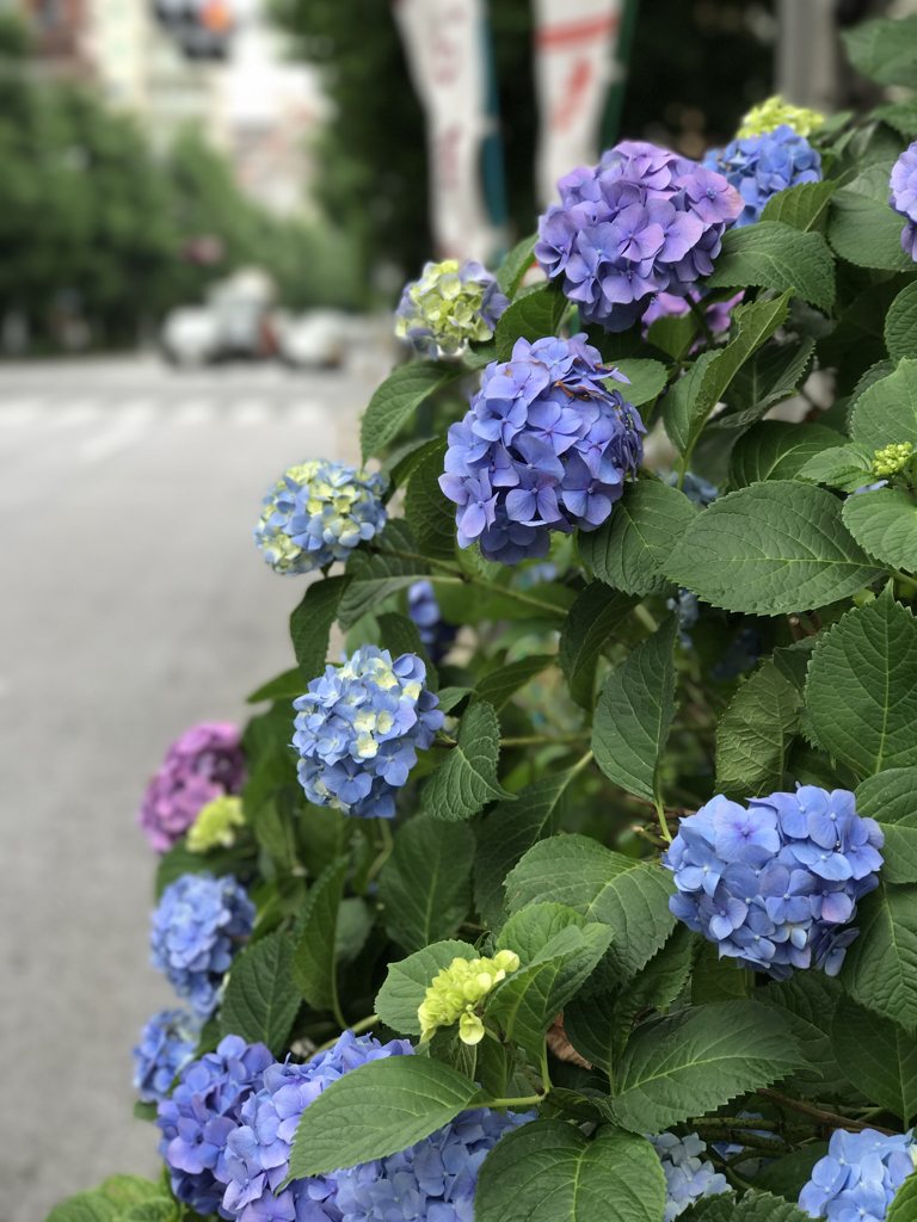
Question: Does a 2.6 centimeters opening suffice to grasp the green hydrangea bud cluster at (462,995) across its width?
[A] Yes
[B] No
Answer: [B] No

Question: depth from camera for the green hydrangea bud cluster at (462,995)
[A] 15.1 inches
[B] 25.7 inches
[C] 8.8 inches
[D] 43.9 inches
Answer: [D] 43.9 inches

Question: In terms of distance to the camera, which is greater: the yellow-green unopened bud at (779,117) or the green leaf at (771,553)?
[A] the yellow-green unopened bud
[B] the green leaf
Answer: [A] the yellow-green unopened bud

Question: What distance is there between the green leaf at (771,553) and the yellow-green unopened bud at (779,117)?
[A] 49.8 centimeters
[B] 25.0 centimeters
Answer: [A] 49.8 centimeters

